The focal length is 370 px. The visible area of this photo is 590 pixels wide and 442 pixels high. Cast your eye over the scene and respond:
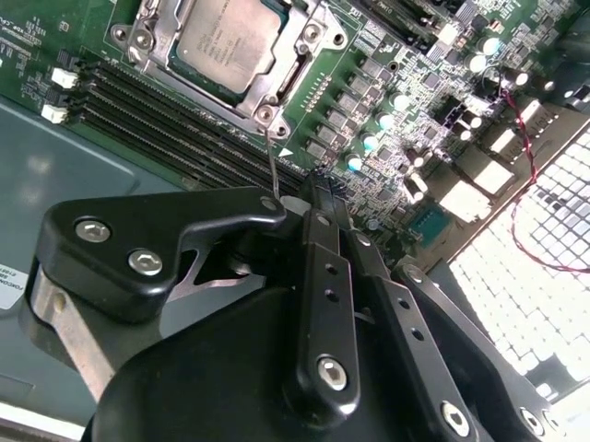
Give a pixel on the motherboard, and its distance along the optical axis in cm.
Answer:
[433,102], 19.9 cm

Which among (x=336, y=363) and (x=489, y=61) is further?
(x=489, y=61)

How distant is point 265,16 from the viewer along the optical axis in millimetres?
171

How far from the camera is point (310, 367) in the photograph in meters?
0.06

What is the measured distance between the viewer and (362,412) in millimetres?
65

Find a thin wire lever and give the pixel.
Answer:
(271, 161)

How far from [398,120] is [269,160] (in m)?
0.08

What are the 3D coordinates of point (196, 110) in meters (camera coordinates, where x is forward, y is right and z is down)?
(0.200, -0.053, -0.060)

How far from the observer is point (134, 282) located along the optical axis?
0.07 m

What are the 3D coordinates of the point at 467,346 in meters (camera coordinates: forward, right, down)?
(0.094, 0.045, 0.033)

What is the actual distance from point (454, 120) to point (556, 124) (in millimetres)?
49

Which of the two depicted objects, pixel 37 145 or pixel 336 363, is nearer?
pixel 336 363

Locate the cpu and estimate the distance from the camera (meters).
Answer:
(223,41), 0.176 meters

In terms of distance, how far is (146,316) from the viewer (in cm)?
7.1

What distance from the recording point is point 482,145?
20.3 cm

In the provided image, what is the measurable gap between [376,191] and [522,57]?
0.337 feet

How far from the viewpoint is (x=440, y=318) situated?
4.01 inches

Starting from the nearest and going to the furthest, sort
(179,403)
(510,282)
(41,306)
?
(179,403) → (41,306) → (510,282)

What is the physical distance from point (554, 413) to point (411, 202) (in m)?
0.16

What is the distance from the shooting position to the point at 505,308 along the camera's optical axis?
163mm
